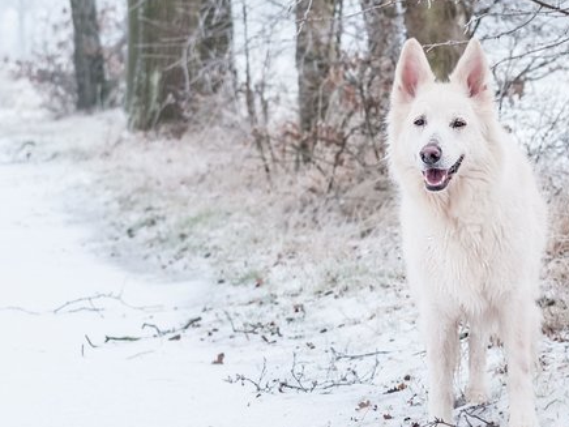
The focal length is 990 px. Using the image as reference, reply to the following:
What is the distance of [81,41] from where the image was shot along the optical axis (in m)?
22.6

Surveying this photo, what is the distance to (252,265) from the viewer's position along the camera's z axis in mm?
7628

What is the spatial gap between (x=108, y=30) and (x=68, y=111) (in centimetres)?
271

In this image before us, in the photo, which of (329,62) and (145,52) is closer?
(329,62)

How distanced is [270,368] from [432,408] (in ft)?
4.44

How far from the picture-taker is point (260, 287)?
705cm

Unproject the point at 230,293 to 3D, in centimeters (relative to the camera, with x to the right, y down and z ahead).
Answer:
(-39, 57, 708)

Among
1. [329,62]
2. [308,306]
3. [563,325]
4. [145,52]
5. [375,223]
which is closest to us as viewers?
[563,325]

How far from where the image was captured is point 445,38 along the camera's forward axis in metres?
7.15

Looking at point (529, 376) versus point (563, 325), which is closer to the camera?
point (529, 376)

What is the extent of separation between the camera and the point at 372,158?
29.3 ft

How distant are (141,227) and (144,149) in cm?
464

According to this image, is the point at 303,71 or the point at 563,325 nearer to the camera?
the point at 563,325

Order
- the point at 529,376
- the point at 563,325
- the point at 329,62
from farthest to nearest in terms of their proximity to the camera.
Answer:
the point at 329,62
the point at 563,325
the point at 529,376

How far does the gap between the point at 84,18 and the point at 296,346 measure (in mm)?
18108

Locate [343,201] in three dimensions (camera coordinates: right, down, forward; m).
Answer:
(0.51, -0.10, 8.55)

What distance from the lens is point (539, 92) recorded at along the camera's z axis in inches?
327

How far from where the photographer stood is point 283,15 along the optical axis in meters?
9.03

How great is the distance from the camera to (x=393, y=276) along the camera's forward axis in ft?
21.6

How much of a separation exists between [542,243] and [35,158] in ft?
43.2

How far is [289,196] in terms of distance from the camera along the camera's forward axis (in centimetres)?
925

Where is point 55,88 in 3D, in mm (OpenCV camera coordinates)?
(-5724, -3132, 24992)

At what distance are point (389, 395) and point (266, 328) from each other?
1.51m
